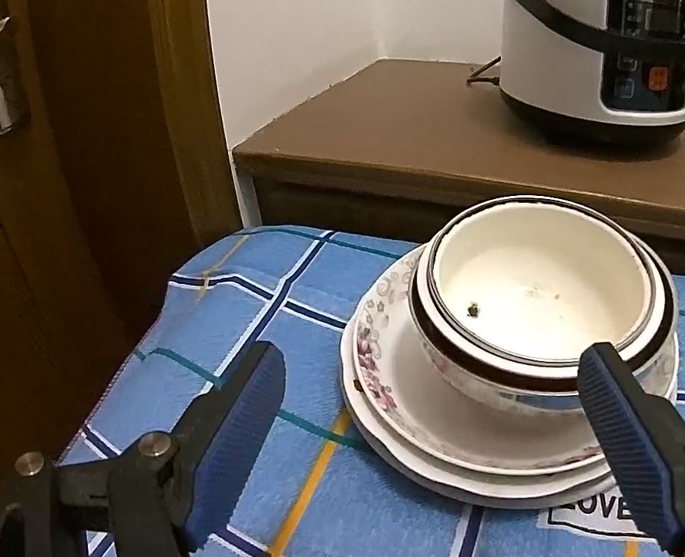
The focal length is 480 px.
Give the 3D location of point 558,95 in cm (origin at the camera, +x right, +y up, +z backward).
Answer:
(18.5, 15.9, -35.9)

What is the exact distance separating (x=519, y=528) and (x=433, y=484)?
4.7 cm

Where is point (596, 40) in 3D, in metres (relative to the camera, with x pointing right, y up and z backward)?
(0.200, 0.190, -0.305)

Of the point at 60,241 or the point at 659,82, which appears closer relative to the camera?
the point at 659,82

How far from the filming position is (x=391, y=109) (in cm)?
50.9

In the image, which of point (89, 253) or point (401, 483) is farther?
point (89, 253)

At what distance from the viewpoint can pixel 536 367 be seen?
16.5 cm

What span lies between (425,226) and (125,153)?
0.958 ft

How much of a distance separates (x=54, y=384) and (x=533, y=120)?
63.0 cm

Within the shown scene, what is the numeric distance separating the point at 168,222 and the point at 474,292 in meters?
0.309

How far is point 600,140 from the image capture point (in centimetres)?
37.1

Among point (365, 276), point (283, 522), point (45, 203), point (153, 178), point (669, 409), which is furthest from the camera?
point (45, 203)

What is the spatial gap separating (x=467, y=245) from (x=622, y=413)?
165 millimetres

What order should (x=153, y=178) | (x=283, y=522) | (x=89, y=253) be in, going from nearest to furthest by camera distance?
(x=283, y=522), (x=153, y=178), (x=89, y=253)

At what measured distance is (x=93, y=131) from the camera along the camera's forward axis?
1.360ft

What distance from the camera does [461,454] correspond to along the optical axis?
0.656ft

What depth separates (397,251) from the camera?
370mm

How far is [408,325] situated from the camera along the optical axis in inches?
10.97

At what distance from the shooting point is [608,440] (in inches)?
3.42

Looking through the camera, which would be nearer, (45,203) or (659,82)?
(659,82)

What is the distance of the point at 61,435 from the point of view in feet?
1.715

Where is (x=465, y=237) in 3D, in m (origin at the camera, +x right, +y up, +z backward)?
(0.063, 0.021, -0.235)

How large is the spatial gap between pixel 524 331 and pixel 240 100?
351 millimetres
